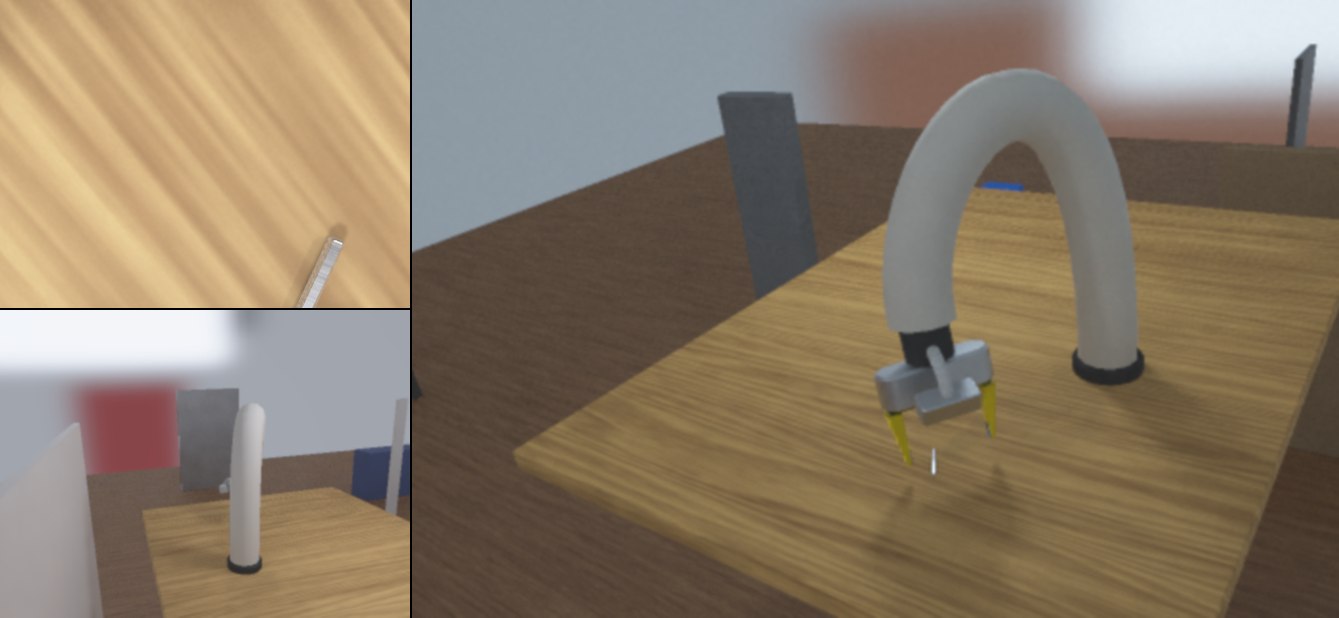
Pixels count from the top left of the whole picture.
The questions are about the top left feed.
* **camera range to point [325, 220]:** 0.10 m
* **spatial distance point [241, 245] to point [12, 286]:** 0.04 m
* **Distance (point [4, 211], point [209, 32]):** 0.05 m
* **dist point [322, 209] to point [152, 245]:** 0.03 m
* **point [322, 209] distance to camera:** 0.10 m
